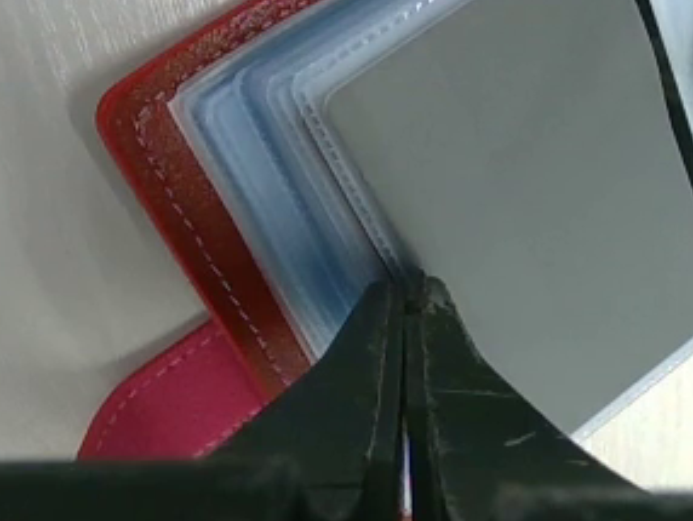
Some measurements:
The spot at pixel (374,345) sits 113 mm from the camera.
In this image, the depth of the spot at pixel (464,461) is roughly 80 mm.
The direct distance between the spot at pixel (628,318) and the spot at pixel (374,345) works out to 73 mm.
For the spot at pixel (628,318) versus the spot at pixel (311,112), closer to the camera is the spot at pixel (311,112).
Along the camera's viewing axis, the spot at pixel (149,37) is 127 mm out.
